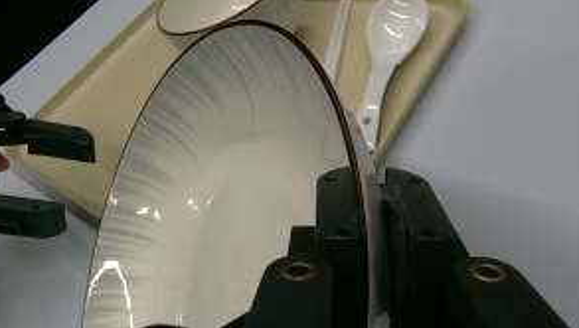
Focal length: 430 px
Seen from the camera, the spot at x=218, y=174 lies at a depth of 22 centimeters.
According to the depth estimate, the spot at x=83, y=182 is 40 centimeters from the camera.
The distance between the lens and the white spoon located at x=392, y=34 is 32 centimeters.
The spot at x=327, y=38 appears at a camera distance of 37 centimeters.
